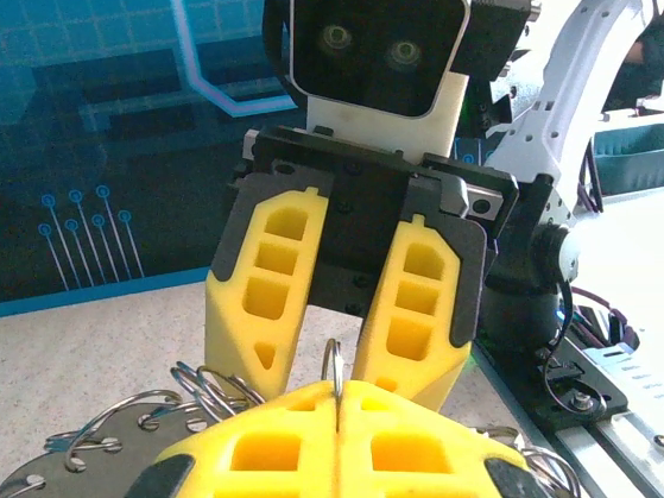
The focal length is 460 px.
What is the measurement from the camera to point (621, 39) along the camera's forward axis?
1.159ft

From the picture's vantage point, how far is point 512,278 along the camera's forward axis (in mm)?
351

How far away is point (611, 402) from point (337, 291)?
27.1 cm

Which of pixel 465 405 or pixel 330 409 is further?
pixel 465 405

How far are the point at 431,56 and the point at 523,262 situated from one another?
252 mm

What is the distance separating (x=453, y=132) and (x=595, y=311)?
37.2 centimetres

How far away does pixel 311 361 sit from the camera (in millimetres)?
435

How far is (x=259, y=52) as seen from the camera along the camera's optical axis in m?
0.59

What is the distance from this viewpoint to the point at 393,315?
118mm

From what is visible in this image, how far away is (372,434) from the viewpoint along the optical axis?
2.80 inches

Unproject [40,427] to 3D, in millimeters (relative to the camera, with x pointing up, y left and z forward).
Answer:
(-155, 253, 401)

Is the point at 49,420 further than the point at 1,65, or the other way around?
the point at 1,65

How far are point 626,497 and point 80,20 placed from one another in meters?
0.70

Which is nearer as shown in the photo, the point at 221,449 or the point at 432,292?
the point at 221,449

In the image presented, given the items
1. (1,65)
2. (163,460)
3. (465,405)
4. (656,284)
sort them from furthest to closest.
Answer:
1. (1,65)
2. (656,284)
3. (465,405)
4. (163,460)

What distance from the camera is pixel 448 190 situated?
14.4 cm

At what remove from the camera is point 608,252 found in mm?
554

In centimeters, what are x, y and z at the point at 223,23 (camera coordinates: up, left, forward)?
(28.4, 13.6, 57.1)

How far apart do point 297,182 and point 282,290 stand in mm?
37

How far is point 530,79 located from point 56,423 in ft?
1.50

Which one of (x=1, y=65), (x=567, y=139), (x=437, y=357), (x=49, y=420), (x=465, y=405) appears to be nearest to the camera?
(x=437, y=357)

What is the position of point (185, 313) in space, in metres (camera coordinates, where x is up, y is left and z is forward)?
(-0.076, 0.174, 0.553)

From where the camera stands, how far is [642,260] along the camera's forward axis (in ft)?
1.73
